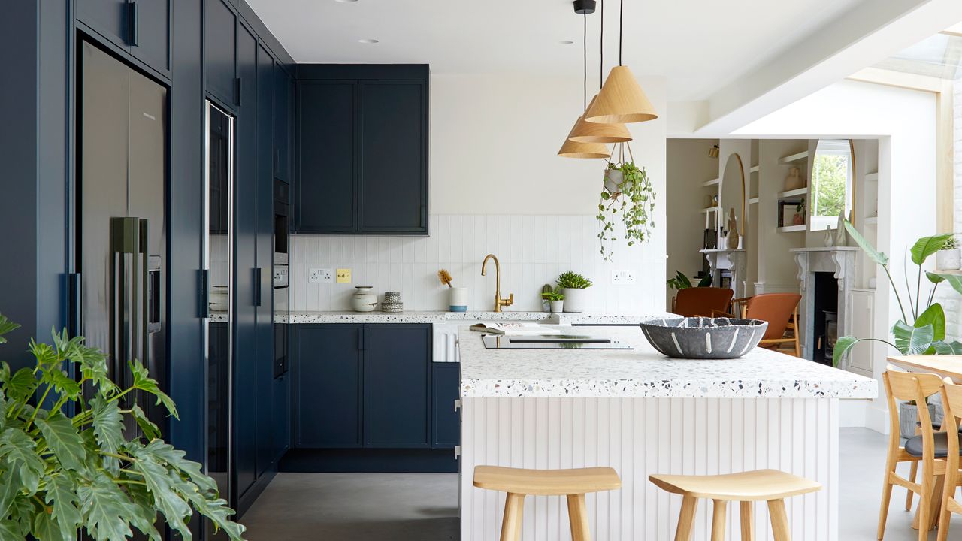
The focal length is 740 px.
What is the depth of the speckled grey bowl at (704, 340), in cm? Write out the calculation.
Edges: (640, 327), (767, 327)
Physical size ~ 38.6 cm
Apparent size = 767 - 640 = 127 px
Distance = focal length * physical size / apparent size = 740 * 38.6 / 127 = 224.9 cm
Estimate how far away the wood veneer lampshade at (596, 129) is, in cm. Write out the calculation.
Edges: (572, 128), (632, 137)
Physical size ~ 23.7 cm
Apparent size = sqrt((632 - 572)**2 + (137 - 128)**2) = 61 px
Distance = focal length * physical size / apparent size = 740 * 23.7 / 61 = 287.5 cm
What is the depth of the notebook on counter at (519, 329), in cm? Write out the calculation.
Edges: (469, 327), (569, 327)
Physical size ~ 43.4 cm
Apparent size = 569 - 469 = 100 px
Distance = focal length * physical size / apparent size = 740 * 43.4 / 100 = 321.2 cm
